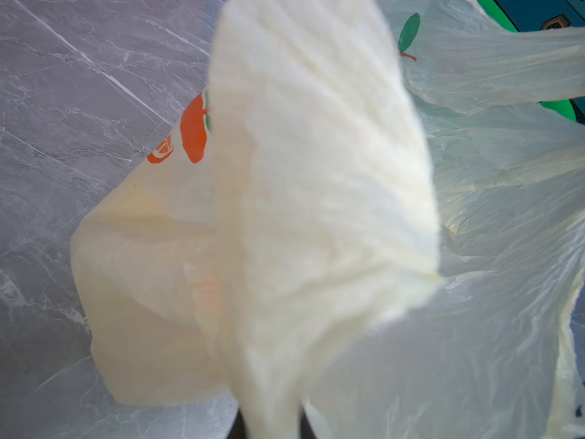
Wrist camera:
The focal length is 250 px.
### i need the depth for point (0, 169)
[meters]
about 0.220 m

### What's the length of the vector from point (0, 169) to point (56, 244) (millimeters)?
about 96 mm

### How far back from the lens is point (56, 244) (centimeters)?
about 21.6 cm

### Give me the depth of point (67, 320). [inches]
about 7.9 in

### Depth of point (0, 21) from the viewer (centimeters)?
about 27.1 cm

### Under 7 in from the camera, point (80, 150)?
no

